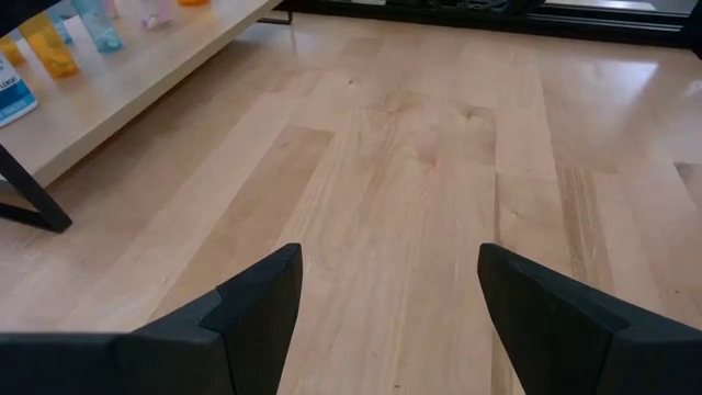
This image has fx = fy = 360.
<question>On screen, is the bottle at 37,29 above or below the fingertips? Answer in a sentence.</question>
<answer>The bottle at 37,29 appears above the fingertips in the image.</answer>
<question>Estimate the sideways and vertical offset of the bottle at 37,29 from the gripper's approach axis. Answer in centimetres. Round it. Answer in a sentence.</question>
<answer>The sideways and vertical offset from the gripper's axis to the bottle at 37,29 is 27 cm to the left and 9 cm up.</answer>
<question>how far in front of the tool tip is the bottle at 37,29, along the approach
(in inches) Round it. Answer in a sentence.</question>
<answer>In the gripper's forward direction, the gap from the tips to the bottle at 37,29 measures 9 in.</answer>
